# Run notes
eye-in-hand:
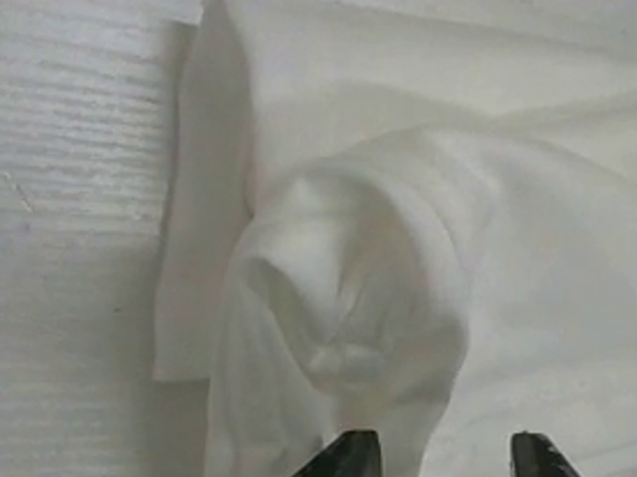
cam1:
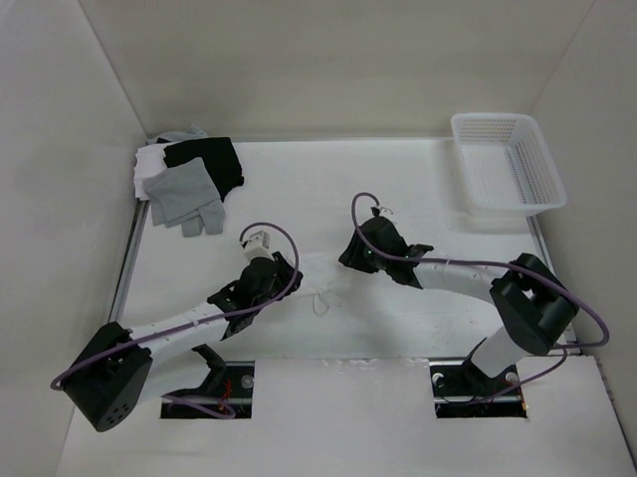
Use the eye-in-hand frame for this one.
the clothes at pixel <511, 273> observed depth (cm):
17
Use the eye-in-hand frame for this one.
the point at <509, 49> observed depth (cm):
22
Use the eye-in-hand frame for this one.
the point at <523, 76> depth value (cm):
22
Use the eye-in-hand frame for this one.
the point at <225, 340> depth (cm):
16
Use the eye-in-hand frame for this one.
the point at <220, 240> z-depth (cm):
18
